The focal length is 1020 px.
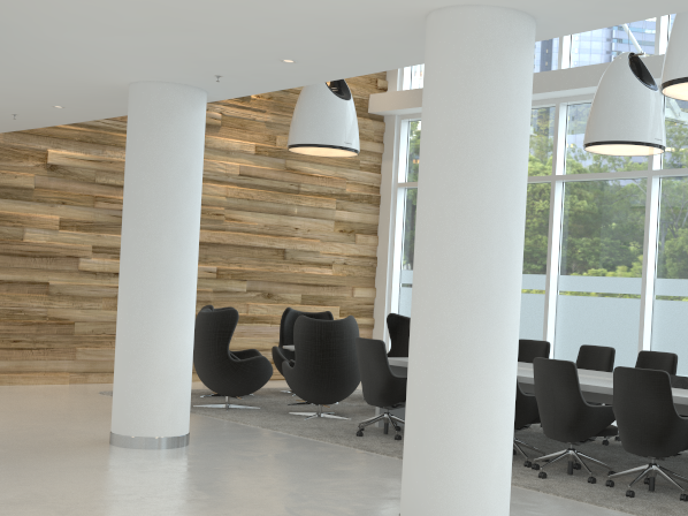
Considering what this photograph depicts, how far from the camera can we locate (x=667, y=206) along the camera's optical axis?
1297 cm

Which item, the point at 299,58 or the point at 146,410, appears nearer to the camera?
the point at 299,58

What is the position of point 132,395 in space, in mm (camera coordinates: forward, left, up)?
(8771, 1771, -1164)

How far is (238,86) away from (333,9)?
109 inches

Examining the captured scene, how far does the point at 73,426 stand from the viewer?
9887 millimetres

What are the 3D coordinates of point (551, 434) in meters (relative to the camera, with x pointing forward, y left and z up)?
(8.10, -1.68, -1.43)

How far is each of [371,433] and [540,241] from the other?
215 inches

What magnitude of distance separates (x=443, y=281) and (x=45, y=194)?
891cm

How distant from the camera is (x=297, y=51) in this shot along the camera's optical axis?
289 inches

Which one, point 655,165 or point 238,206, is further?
point 238,206

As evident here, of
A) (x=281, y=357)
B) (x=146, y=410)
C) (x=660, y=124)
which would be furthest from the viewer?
(x=281, y=357)

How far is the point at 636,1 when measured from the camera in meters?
5.53

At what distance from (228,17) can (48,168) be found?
765 cm

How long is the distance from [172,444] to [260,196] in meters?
6.99

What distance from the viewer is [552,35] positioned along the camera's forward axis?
6.37 metres

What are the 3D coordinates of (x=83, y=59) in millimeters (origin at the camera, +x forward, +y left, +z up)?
(8161, 1996, 1526)

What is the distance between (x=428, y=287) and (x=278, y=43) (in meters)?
2.26

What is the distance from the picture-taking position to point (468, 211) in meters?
5.80

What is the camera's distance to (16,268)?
13.3m

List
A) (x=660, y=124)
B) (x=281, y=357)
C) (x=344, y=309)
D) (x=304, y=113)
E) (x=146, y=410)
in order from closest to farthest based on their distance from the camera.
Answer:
(x=146, y=410), (x=660, y=124), (x=304, y=113), (x=281, y=357), (x=344, y=309)

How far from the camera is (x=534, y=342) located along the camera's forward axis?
38.0 ft

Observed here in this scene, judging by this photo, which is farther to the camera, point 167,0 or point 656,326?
point 656,326

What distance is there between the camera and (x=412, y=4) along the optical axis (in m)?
5.93
